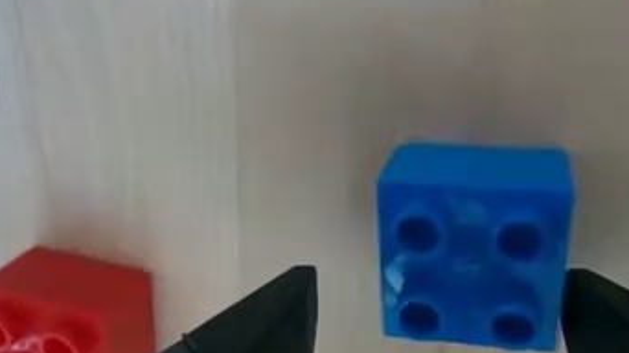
Q: How much should the hand move in the plane perpendicular to the gripper's axis to point right at the red block located at (67, 304)?
A) right 3.1 in, then down 0.4 in
B) left 3.1 in, then down 0.4 in
A: B
Q: In the end effector's frame, what displacement reaches the blue block located at (475, 199)?
A) right 0.2 in, then down 0.9 in, then back 0.3 in
B) right 0.2 in, then up 0.9 in, then back 0.3 in
A: B
Q: Along the gripper's axis, how far is the red block located at (67, 304) ahead of the jaws?
A: 0.7 in.
